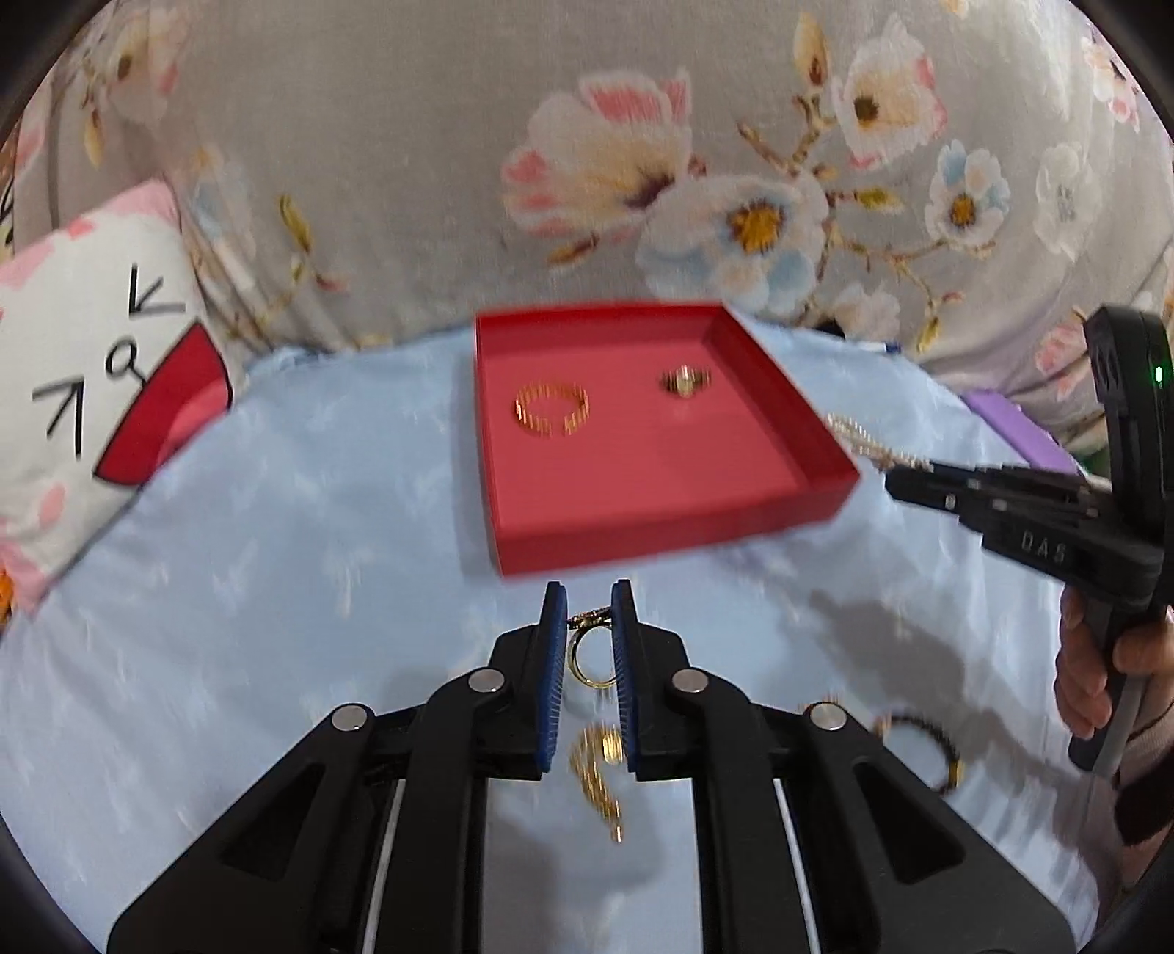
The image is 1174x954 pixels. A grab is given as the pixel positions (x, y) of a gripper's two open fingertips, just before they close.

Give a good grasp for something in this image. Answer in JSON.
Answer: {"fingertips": [[660, 388], [715, 379]]}

